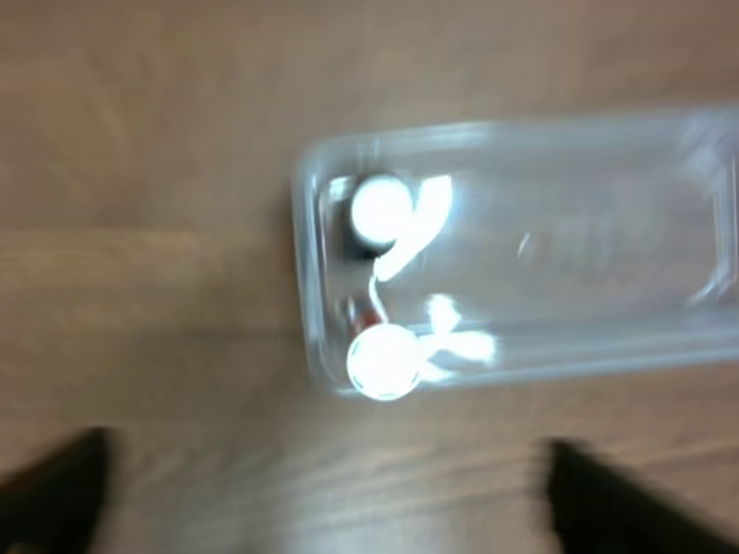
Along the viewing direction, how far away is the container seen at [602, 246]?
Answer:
37.0 cm
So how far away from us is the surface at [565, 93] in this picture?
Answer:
36.3 cm
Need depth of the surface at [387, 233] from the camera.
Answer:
23.8 cm
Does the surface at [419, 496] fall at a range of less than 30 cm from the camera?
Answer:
no
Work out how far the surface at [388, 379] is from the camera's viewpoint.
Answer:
21.8 cm
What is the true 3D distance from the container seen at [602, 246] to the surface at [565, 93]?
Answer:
11.2 cm
